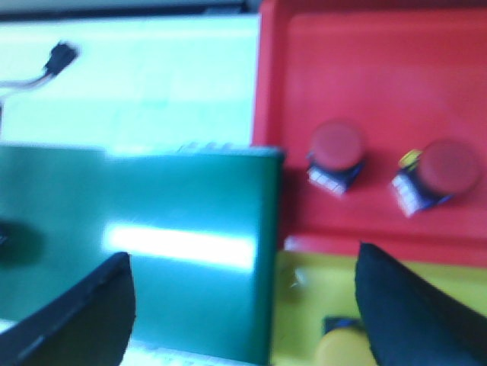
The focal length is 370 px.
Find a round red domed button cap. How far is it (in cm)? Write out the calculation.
Position in the image: (449, 165)
Edges: (449, 139), (449, 194)
Size in the image = 194 − 139 = 55 px
Actual size ≈ 3.6 cm
Distance = focal length × actual size / size in the image = 370 × 3.6 / 55 = 24.2 cm
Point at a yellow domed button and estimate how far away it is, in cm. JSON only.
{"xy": [345, 346], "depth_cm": 23.1}
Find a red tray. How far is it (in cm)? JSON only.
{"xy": [403, 72], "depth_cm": 34.3}
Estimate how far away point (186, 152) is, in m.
0.290
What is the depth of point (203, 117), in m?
0.374
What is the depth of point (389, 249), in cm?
28.2
